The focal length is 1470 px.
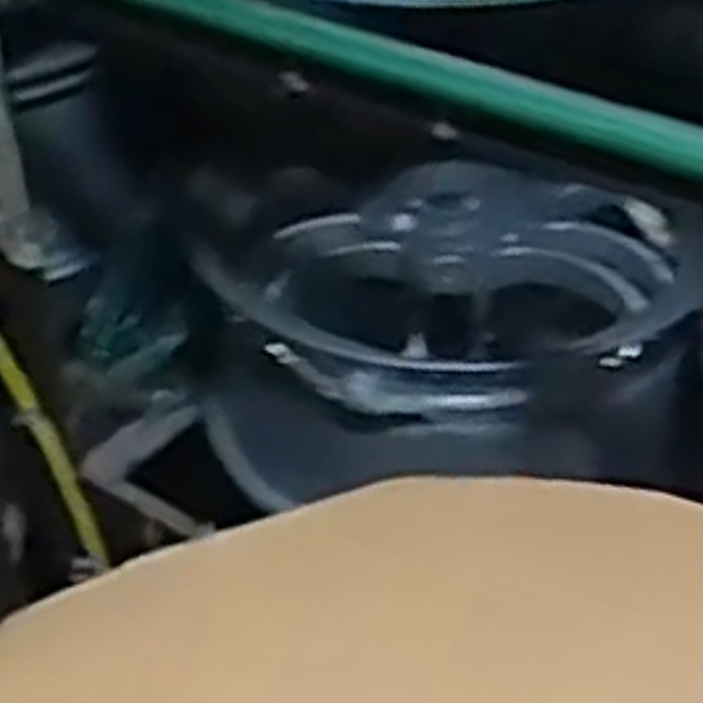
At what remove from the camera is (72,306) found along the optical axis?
1.37 metres

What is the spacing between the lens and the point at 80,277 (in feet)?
4.46

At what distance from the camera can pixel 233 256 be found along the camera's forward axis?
1.25 m

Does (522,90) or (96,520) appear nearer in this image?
(522,90)

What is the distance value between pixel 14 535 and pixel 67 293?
1.306 ft

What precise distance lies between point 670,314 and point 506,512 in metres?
0.53

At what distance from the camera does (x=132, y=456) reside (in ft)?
4.52

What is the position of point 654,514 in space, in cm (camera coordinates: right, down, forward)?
(12.6, 6.7, 63.1)

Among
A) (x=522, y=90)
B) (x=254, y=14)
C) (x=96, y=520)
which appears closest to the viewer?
(x=522, y=90)

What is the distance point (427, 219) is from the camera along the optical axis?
4.479 feet

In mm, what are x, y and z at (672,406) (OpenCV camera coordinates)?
(253, 42, 1186)

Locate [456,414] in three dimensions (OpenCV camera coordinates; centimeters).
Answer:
(8.0, 4.7, 113.8)

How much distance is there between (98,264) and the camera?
136.6 cm

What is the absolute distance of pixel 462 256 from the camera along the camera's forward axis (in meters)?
1.23

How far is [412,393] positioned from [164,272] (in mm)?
362

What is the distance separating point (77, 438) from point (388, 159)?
0.42 metres

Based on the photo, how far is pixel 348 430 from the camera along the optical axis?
3.800 ft

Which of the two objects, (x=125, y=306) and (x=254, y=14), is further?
(x=125, y=306)

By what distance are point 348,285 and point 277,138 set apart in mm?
182

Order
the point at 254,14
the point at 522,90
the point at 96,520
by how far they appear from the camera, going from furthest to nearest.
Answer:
the point at 96,520, the point at 254,14, the point at 522,90

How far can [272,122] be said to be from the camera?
134.8 centimetres

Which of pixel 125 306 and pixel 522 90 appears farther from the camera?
pixel 125 306

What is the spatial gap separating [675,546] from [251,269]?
678mm
